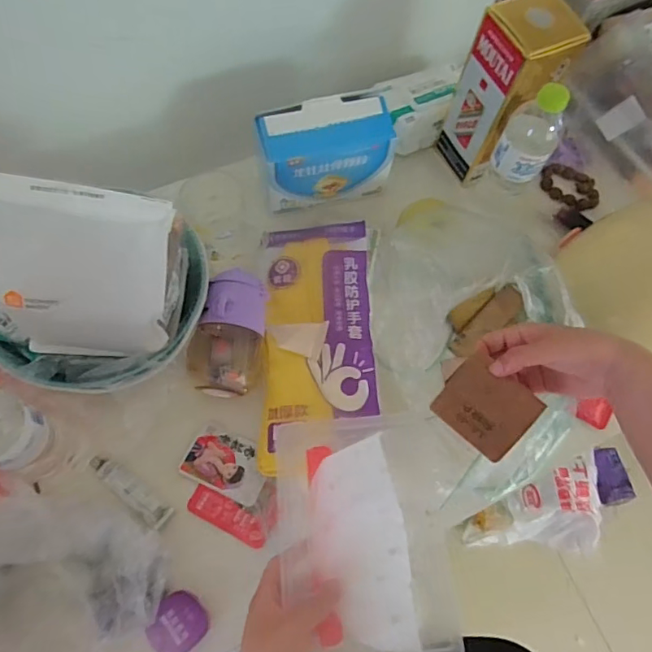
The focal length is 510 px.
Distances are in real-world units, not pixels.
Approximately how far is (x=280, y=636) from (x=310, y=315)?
13.81 inches

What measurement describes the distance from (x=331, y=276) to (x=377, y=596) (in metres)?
0.38

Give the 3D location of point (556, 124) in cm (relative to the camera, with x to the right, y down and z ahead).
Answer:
(25.7, -22.4, 57.0)

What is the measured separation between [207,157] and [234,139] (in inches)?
2.01

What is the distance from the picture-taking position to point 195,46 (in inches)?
28.96

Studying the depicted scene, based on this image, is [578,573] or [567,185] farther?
[578,573]

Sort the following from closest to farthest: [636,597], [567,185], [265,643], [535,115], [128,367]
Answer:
[265,643] → [128,367] → [535,115] → [567,185] → [636,597]

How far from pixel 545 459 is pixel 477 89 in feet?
1.53

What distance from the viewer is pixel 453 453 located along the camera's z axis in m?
0.59

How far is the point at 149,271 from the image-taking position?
1.466 feet

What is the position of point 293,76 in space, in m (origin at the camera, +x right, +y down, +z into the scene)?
(-0.051, -0.382, 0.785)

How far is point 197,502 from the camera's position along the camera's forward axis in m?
0.58

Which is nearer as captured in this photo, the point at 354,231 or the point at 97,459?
the point at 97,459

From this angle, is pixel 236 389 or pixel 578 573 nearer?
pixel 236 389

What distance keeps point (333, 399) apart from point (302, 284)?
15.6cm

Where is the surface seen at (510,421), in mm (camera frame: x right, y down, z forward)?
(155, 80, 429)

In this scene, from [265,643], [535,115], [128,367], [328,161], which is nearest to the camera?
[265,643]

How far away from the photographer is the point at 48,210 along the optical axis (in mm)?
396

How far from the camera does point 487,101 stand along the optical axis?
641 millimetres

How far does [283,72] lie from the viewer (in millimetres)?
780

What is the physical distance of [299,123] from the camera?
0.63m

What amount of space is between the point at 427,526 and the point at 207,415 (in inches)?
11.40

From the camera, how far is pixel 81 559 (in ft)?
1.61
